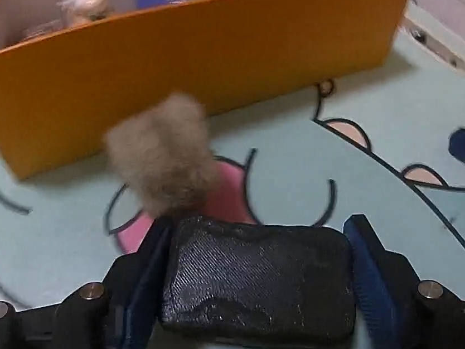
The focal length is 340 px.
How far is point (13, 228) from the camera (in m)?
0.116
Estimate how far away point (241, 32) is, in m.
0.142
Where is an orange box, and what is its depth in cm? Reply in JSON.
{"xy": [44, 98], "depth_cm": 11.4}
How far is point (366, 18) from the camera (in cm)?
17.6
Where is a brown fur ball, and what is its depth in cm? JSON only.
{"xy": [159, 151], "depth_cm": 10.1}
